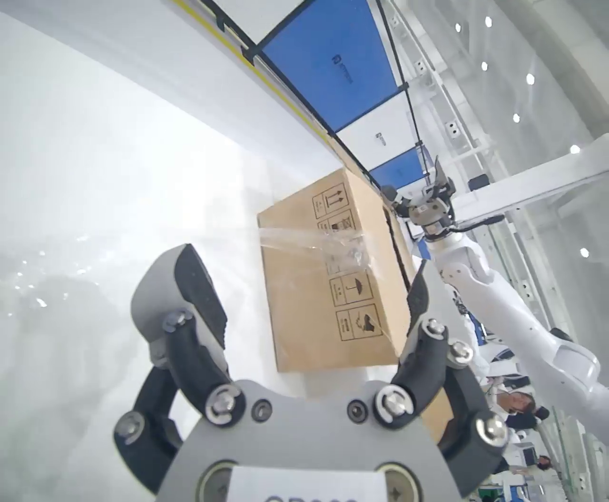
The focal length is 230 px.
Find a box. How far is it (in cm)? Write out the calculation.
Pixel: (339, 271)
Opposite edges: (327, 175), (350, 366)
Size in the image = sqrt((350 - 327)**2 + (366 - 175)**2) = 192 px
Actual size ~ 22.9 cm
Distance = focal length * actual size / size in the image = 230 * 22.9 / 192 = 27.4 cm
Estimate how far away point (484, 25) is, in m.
4.739
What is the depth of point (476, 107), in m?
5.564
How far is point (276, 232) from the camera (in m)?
0.332
